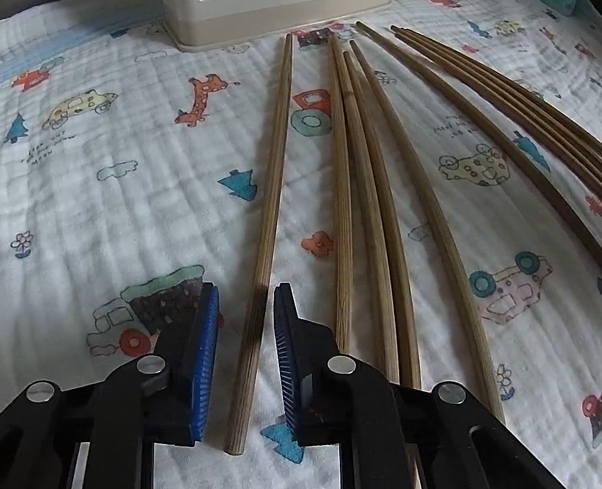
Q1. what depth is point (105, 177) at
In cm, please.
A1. Maybe 15.5 cm.

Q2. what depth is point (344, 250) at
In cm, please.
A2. Maybe 14.8 cm.

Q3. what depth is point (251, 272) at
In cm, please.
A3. Maybe 14.2 cm.

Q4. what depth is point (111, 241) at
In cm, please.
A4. Maybe 14.1 cm.

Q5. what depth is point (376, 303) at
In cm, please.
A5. Maybe 13.9 cm.

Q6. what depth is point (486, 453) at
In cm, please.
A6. Maybe 5.6 cm.

